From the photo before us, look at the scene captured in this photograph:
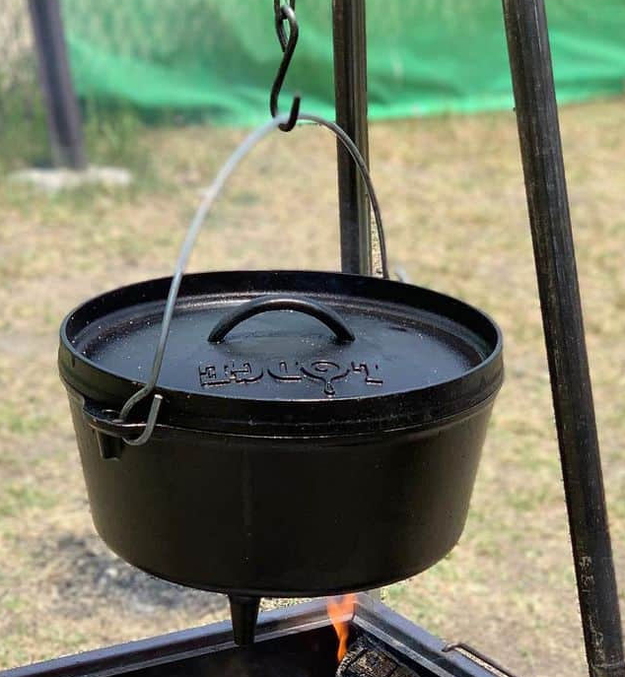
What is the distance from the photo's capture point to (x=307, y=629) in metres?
2.68

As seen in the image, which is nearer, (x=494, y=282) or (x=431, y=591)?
(x=431, y=591)

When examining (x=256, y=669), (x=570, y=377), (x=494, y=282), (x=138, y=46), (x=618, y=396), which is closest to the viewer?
(x=570, y=377)

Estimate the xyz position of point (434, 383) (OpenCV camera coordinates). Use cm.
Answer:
(15, 6, 194)

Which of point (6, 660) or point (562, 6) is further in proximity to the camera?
point (562, 6)

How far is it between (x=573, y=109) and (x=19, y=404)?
452 cm

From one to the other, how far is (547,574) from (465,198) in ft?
10.7

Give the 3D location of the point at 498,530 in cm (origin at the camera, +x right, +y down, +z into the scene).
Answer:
(48, 50, 415)

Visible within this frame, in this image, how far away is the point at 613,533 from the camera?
13.5 feet

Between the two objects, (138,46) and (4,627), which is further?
(138,46)

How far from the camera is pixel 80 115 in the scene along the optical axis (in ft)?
23.2

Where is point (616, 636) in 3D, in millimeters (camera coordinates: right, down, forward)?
(370, 362, 1939)

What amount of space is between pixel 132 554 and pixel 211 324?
40cm

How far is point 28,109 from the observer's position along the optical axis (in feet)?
22.9

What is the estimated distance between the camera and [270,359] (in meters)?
2.06

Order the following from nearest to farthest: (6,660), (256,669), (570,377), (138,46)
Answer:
(570,377)
(256,669)
(6,660)
(138,46)

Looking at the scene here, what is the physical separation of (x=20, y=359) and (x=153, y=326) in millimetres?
2901

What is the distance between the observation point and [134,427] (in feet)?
6.07

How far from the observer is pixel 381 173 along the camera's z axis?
7265 mm

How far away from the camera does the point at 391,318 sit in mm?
2354

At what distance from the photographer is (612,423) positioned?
483 centimetres

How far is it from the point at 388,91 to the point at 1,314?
3.19 meters

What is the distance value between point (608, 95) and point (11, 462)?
521cm
